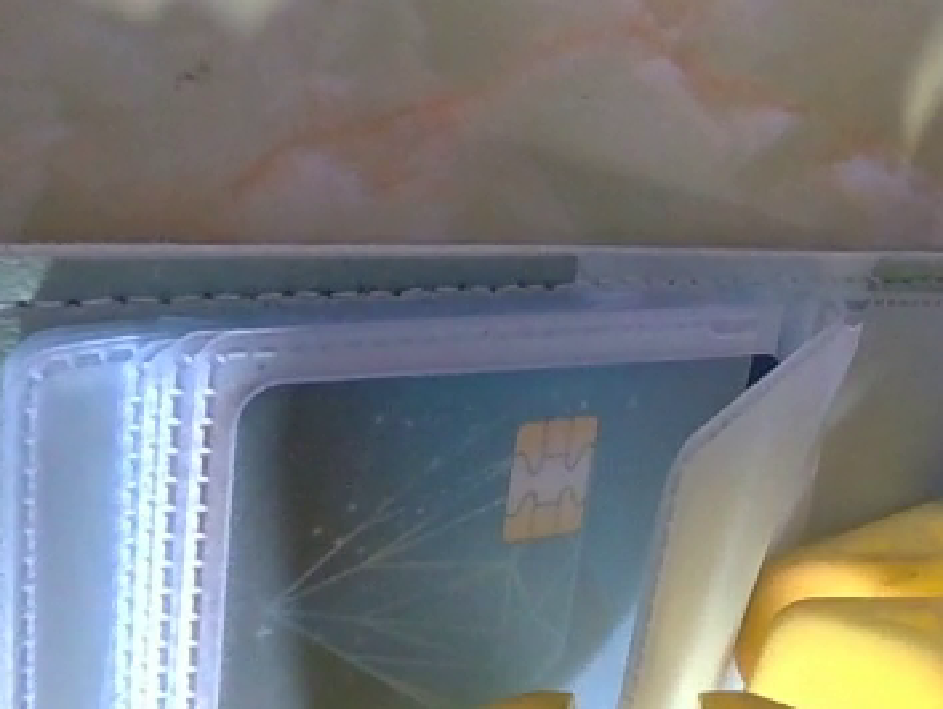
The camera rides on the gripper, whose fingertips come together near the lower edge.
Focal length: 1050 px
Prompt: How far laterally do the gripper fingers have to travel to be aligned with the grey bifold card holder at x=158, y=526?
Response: Left 37 mm

